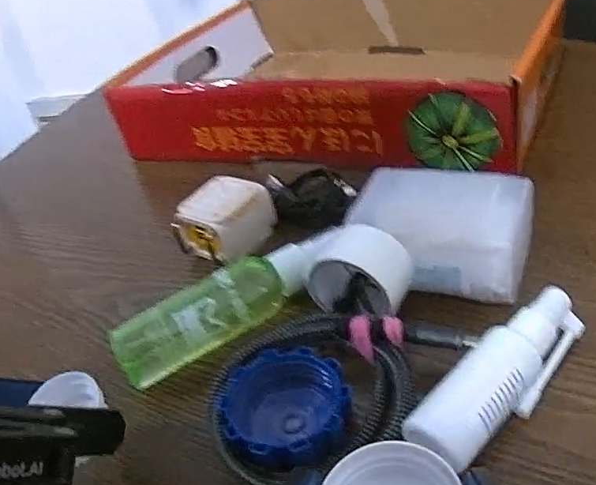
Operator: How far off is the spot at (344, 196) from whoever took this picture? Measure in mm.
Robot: 352 mm from the camera.
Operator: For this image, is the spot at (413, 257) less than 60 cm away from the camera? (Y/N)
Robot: Y.
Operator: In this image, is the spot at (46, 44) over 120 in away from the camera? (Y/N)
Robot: N.
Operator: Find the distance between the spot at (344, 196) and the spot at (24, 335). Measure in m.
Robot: That's roughly 0.222 m.
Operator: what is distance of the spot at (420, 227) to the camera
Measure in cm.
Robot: Around 27.0 cm.
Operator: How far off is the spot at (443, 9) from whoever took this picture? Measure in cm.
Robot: The spot at (443, 9) sits about 51.6 cm away.
